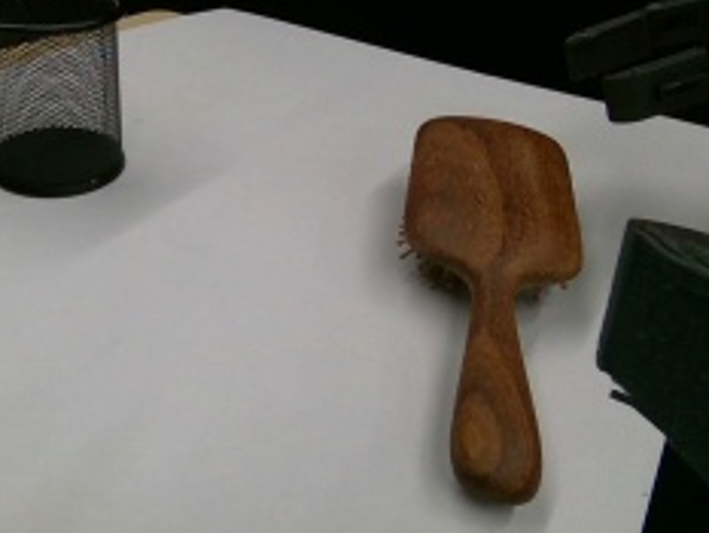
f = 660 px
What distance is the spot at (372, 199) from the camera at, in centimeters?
40.5 centimeters
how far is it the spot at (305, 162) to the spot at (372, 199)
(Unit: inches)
2.3 inches
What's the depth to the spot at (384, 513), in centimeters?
23.1 centimeters
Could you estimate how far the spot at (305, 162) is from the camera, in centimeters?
43.3 centimeters
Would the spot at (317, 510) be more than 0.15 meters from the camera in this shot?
Yes
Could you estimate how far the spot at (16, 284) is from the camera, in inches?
11.3 inches
